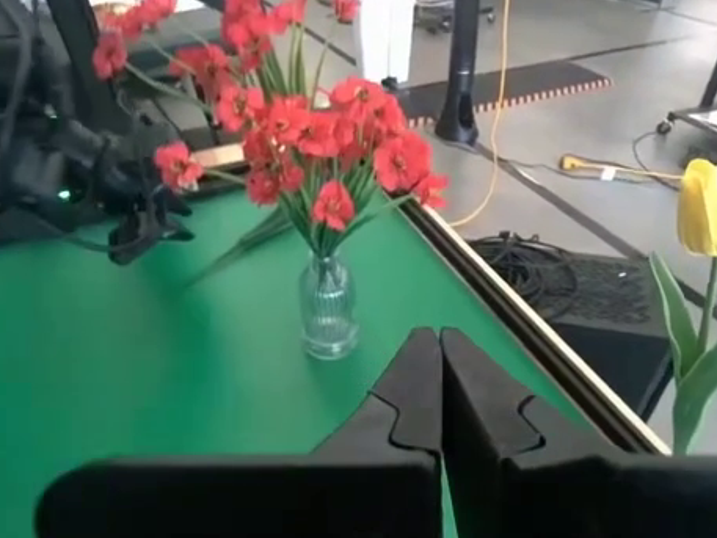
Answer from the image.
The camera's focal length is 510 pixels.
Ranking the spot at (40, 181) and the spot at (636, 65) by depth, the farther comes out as the spot at (636, 65).
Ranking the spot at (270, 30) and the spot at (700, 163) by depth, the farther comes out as the spot at (270, 30).
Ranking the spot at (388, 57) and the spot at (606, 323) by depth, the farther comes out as the spot at (388, 57).
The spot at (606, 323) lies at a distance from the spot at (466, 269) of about 45.6 centimetres.
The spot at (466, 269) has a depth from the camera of 66.2 centimetres.
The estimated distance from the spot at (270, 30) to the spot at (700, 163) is 33.0 centimetres.
